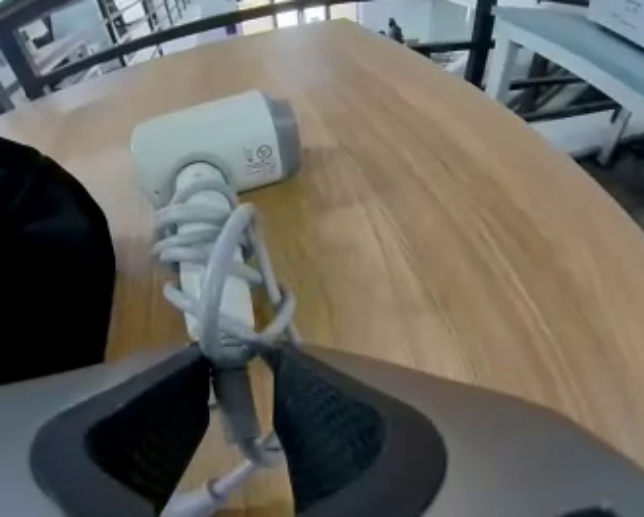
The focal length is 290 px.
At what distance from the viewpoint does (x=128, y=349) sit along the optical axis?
0.15 metres

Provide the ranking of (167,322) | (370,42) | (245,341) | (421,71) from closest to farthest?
(245,341) → (167,322) → (421,71) → (370,42)

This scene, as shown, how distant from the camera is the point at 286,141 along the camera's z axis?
18.7 centimetres

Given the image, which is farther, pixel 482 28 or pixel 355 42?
pixel 482 28

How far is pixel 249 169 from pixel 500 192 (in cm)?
19.3

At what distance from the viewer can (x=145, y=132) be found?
0.16 m

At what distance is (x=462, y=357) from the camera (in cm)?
15.6

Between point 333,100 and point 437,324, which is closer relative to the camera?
point 437,324

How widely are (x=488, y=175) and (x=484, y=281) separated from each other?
0.10 metres

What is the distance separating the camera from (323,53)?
15.93 inches

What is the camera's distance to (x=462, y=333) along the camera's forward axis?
0.16m

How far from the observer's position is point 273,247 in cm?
19.4

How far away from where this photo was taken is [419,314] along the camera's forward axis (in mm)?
169

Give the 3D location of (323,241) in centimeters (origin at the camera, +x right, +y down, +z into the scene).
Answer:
(0.2, -1.1, 19.7)

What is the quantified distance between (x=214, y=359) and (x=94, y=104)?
0.50 metres

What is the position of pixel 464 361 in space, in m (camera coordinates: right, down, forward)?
(0.075, 0.054, 0.155)

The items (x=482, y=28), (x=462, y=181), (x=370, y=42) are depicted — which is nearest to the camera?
(x=462, y=181)

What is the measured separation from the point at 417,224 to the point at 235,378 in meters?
0.15

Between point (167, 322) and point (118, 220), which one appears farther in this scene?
point (118, 220)

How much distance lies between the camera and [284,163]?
197 mm

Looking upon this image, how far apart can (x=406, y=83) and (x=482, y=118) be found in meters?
0.11

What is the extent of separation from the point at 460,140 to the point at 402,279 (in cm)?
16.8

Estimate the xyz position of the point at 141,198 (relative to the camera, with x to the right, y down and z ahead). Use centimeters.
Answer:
(-15.5, -4.8, 22.0)
